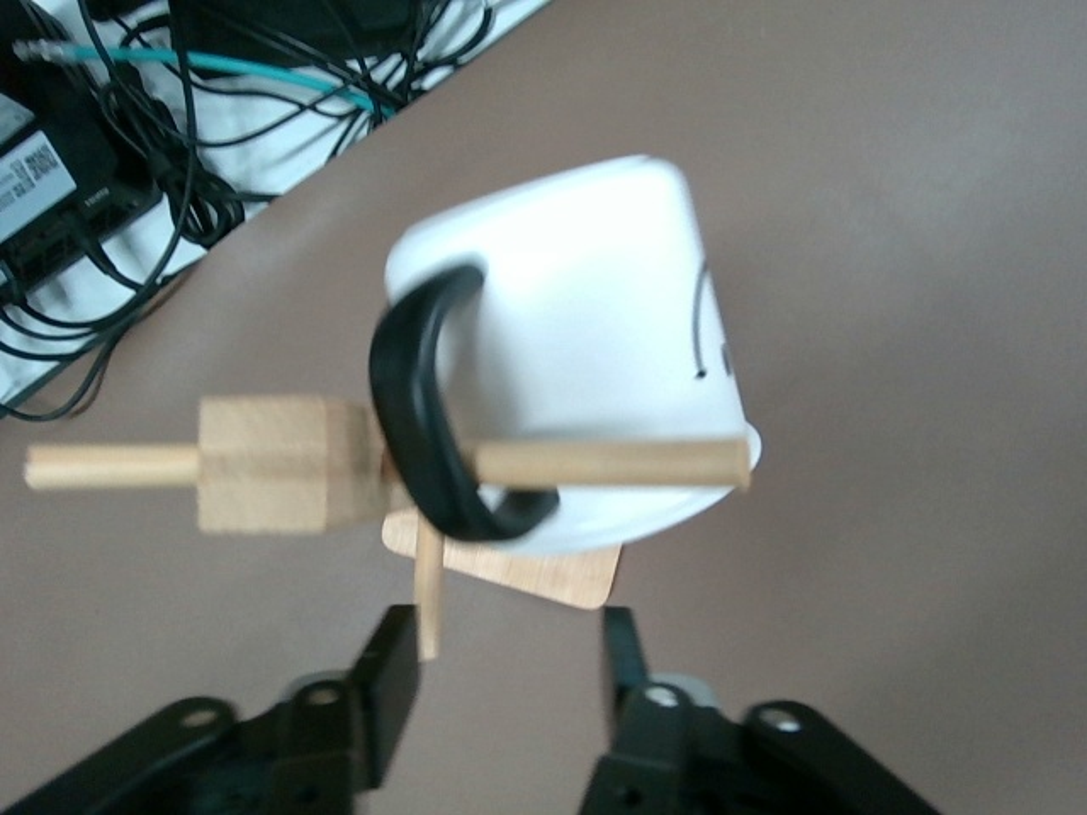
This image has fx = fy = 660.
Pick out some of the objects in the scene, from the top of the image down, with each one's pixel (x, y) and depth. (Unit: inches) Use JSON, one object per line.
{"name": "black cable", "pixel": [423, 26], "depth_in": 19.0}
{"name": "black cable", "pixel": [484, 28], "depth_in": 19.2}
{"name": "black cable", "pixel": [135, 33], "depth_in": 20.0}
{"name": "black cable", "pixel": [260, 33], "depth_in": 18.5}
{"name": "teal cable", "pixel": [56, 51], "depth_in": 18.4}
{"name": "black cable", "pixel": [116, 102], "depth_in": 19.3}
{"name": "black cable", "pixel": [213, 211], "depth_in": 19.5}
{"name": "black cable", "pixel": [75, 224], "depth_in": 19.2}
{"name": "white mug", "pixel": [595, 314], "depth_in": 6.6}
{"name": "black cable", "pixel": [85, 393], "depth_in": 19.6}

